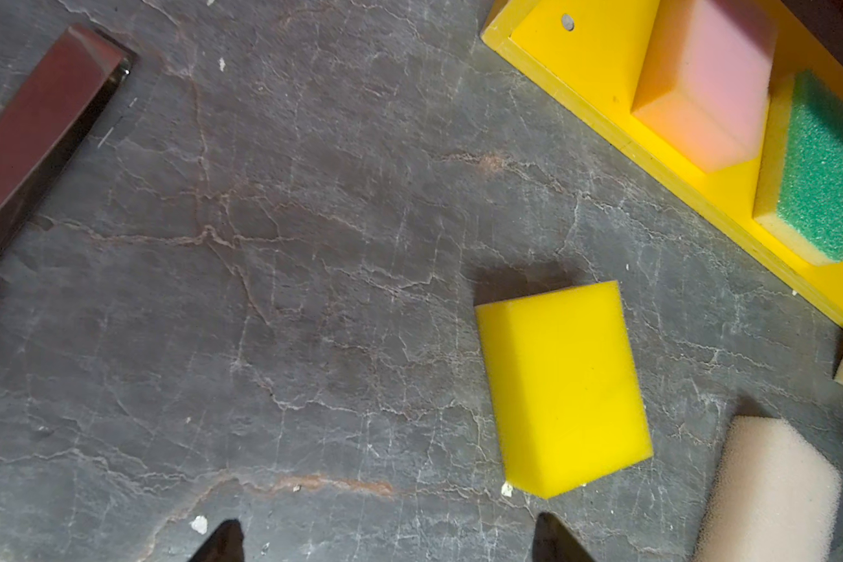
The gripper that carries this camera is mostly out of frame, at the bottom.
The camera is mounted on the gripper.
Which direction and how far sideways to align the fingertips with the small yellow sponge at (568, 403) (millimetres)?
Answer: Maybe 86 millimeters to the right.
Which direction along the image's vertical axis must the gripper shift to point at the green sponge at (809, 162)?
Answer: The answer is up.
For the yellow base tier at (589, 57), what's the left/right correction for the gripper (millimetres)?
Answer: Estimate: 125 millimeters to the right.
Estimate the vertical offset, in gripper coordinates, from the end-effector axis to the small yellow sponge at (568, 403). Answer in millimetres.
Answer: Move 48 millimeters down.
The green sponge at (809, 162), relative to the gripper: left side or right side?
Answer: My answer: right.
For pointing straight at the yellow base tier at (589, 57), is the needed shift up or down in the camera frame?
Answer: I'd say up.
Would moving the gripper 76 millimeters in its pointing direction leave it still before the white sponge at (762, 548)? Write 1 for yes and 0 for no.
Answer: 1
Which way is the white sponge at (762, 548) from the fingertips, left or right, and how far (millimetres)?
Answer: 213 millimeters to the right, more or less.
